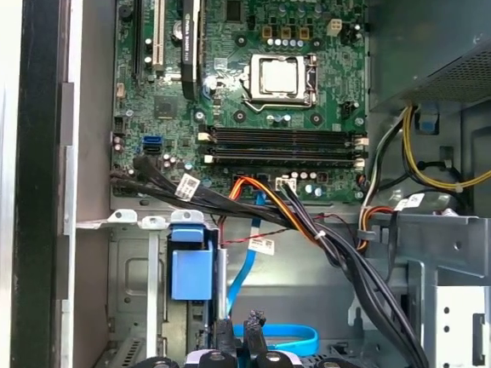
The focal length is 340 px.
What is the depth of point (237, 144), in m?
0.316
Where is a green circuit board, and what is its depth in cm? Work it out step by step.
Position in the image: (244, 25)
Edge pixels: (115, 98), (364, 98)
Apparent size = 364 - 115 = 249 px
Actual size ~ 24.3 cm
Depth = focal length * actual size / apparent size = 340 * 24.3 / 249 = 33.2 cm
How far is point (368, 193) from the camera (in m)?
0.320
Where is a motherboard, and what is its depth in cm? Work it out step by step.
Position in the image: (238, 84)
Edge pixels: (115, 98), (364, 98)
Apparent size = 364 - 115 = 249 px
Actual size ~ 24.3 cm
Depth = focal length * actual size / apparent size = 340 * 24.3 / 249 = 33.2 cm
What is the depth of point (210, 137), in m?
0.307
